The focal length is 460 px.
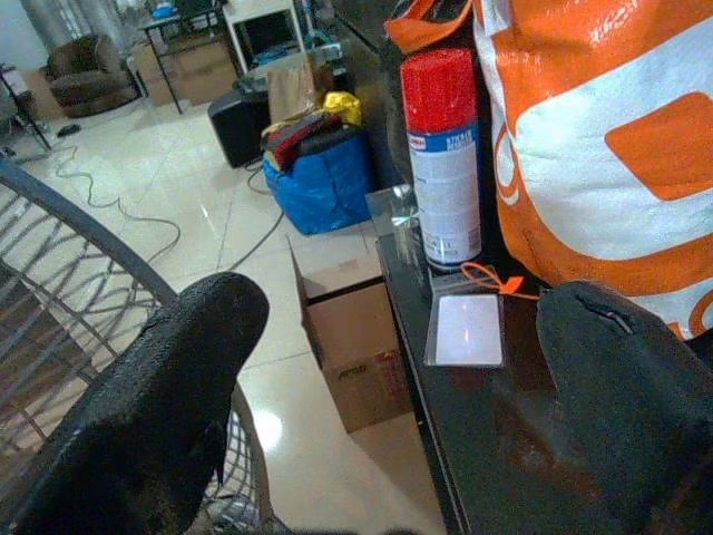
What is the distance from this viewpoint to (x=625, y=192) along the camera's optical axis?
264 mm

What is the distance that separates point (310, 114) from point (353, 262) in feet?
2.223

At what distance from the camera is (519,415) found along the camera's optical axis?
0.310 metres

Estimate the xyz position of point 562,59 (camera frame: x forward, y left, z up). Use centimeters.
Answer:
(25.2, -11.5, 12.2)

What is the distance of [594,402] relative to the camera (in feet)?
0.252

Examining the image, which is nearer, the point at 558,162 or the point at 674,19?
the point at 674,19

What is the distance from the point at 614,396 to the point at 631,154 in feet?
0.752

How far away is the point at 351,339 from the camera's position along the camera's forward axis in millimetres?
835

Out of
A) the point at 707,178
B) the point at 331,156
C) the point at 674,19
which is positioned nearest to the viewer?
the point at 674,19

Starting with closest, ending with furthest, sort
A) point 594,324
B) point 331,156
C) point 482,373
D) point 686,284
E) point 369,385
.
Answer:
point 594,324
point 686,284
point 482,373
point 369,385
point 331,156

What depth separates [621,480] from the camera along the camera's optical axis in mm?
70

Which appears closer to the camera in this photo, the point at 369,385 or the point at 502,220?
the point at 502,220

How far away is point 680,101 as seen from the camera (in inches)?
9.08

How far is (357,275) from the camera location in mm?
972

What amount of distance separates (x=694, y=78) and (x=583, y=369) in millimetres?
227

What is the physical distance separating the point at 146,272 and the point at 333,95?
1.327m

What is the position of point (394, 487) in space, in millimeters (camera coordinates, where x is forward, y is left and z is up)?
(814, -64, -392)

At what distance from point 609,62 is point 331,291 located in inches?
29.84

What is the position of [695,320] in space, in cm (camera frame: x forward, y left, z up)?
(29.7, -22.5, -3.2)

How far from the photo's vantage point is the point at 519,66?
27.9 centimetres

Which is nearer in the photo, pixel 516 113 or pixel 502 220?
pixel 516 113

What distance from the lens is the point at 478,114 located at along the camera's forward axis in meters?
0.381
